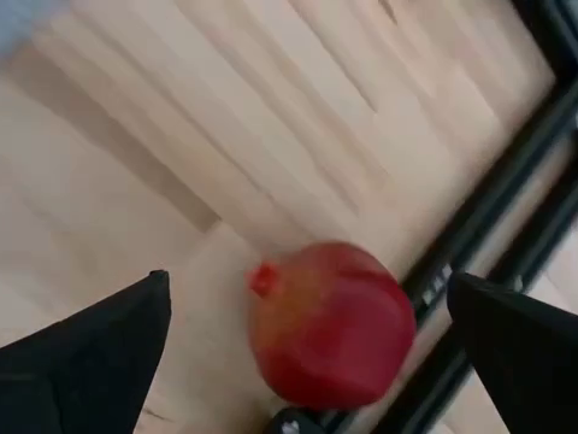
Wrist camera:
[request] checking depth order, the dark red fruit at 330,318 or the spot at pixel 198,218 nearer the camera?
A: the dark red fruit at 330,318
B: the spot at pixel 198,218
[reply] A
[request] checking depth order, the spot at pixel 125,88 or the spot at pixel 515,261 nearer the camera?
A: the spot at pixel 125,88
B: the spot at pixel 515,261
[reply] A
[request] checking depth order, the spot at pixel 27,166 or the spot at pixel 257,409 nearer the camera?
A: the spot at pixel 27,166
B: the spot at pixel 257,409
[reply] A
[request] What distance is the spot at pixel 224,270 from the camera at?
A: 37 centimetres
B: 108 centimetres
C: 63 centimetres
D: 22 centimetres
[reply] D
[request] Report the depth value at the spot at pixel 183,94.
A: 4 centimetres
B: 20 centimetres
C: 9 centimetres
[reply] B
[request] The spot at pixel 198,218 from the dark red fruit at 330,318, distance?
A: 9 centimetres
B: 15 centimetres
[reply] A
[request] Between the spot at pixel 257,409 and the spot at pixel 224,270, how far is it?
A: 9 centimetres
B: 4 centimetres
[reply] A
